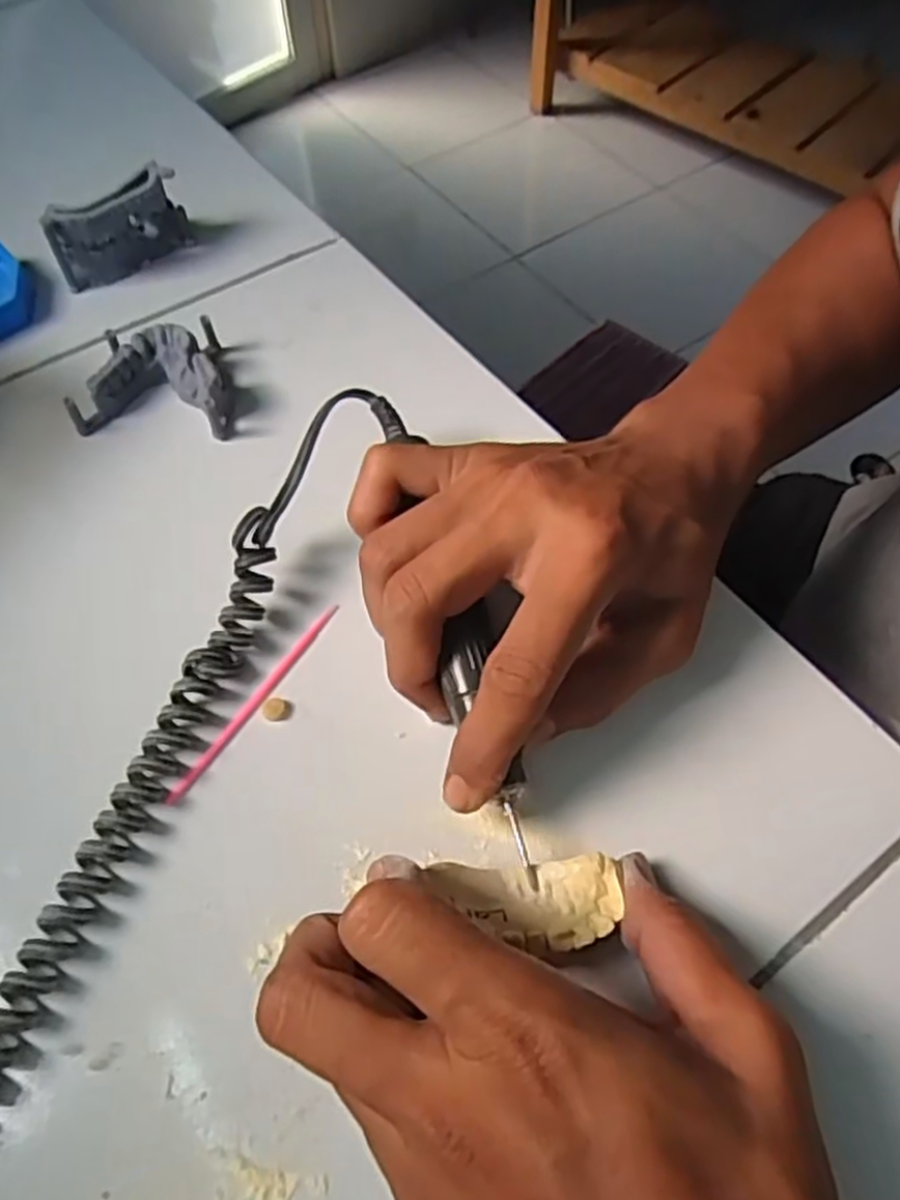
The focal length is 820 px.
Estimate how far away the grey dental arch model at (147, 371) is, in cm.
38.9
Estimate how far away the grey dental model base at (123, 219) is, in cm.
43.6
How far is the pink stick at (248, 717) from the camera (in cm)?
30.7
